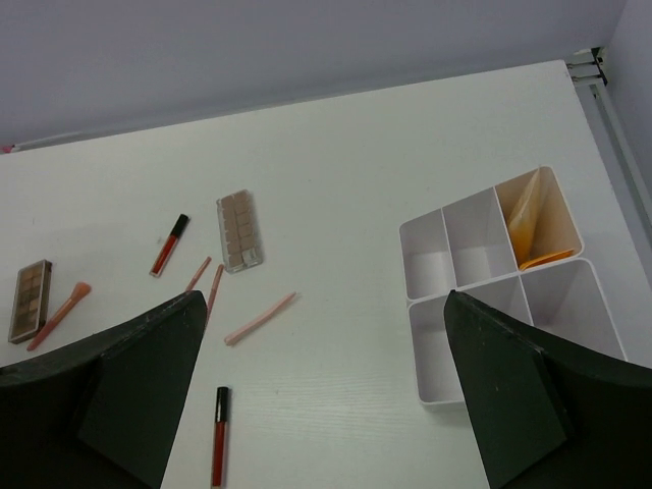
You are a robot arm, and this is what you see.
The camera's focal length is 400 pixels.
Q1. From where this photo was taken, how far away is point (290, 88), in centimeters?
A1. 71 centimeters

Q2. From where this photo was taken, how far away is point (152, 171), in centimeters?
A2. 70 centimeters

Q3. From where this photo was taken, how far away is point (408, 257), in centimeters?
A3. 47 centimeters

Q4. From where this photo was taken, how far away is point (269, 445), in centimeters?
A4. 43 centimeters

